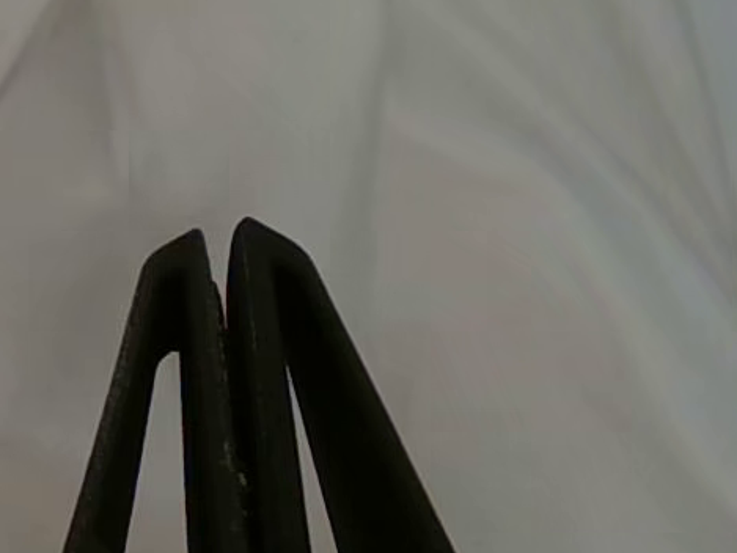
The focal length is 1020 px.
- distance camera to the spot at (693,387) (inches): 11
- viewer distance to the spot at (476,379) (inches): 11
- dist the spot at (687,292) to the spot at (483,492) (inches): 3
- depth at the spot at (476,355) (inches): 11
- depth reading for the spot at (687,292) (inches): 11
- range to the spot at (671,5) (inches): 12
